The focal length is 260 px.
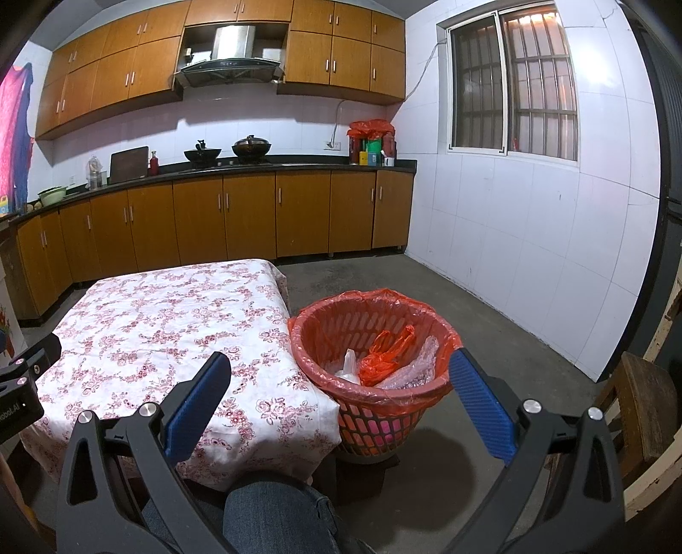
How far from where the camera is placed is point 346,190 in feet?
6.425

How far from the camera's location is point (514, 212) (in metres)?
1.285

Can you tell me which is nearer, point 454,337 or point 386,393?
point 386,393

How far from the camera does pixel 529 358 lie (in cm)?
103.2

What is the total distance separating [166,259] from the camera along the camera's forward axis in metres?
1.633

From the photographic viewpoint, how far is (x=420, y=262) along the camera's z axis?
7.240 feet

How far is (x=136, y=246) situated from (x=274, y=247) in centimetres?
109.3

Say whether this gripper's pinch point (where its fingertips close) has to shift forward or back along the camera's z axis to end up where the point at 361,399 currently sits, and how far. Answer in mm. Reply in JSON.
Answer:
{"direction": "forward", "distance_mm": 143}

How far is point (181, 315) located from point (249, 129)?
2.152 m

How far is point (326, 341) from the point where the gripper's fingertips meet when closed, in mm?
339

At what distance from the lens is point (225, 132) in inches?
74.43

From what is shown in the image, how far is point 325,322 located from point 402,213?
1953 millimetres

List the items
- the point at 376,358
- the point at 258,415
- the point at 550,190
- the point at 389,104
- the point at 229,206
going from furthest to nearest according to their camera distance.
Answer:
1. the point at 389,104
2. the point at 229,206
3. the point at 550,190
4. the point at 376,358
5. the point at 258,415

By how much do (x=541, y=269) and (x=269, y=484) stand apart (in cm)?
154.8

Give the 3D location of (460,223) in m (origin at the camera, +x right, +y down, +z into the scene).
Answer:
(0.859, -0.392, 1.727)

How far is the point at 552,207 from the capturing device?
1035 millimetres

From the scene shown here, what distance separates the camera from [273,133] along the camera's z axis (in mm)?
2054

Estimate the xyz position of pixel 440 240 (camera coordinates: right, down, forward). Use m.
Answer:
(0.778, -0.294, 1.944)

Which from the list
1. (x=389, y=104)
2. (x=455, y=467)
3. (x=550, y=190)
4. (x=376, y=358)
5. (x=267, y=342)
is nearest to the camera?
(x=267, y=342)

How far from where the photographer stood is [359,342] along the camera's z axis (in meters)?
0.518

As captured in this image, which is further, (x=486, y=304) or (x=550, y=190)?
(x=486, y=304)

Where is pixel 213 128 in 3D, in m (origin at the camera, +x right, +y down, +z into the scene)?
(-1.109, -1.300, 1.836)

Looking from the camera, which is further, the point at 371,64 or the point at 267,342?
the point at 371,64

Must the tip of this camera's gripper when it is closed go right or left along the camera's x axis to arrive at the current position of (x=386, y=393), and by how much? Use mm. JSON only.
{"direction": "right", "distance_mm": 52}

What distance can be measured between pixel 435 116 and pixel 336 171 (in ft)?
3.075

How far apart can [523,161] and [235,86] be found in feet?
7.638

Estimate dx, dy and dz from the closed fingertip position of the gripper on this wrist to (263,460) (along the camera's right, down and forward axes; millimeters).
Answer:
(-91, 176, 113)
